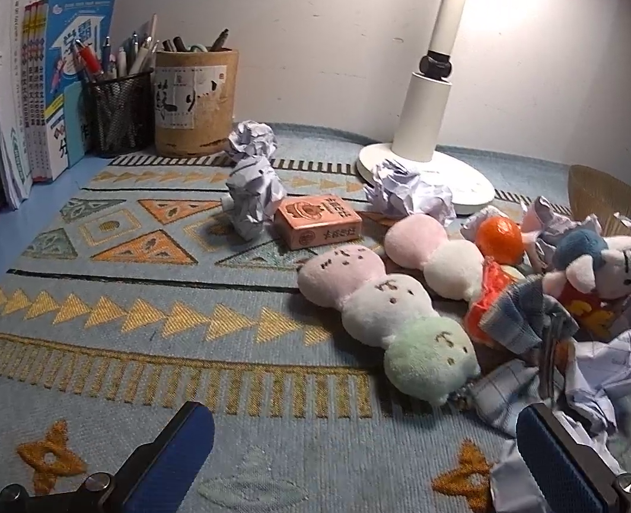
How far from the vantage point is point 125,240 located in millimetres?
252

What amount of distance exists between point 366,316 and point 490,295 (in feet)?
0.225

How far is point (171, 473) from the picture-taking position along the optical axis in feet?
0.254

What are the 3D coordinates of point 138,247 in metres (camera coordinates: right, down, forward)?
(-0.131, -0.010, 0.247)

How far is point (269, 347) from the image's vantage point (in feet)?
0.613

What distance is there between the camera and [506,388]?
155 mm

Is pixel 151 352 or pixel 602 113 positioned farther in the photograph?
pixel 602 113

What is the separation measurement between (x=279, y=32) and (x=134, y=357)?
1.289 ft

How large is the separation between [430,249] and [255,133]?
0.215 meters

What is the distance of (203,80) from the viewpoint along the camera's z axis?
338 millimetres

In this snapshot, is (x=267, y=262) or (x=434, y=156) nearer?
(x=267, y=262)

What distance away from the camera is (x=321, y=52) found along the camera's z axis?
1.315ft

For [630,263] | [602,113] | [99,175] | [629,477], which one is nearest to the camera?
[629,477]

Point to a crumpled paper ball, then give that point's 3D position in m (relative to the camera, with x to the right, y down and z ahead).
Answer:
(520, 503), at (0.078, 0.095, 0.100)

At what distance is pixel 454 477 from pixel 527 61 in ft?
1.643

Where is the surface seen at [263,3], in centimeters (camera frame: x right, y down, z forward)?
(-7.3, -30.8, 36.2)

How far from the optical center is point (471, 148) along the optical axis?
46.6cm

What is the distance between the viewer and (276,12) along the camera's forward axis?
370 mm
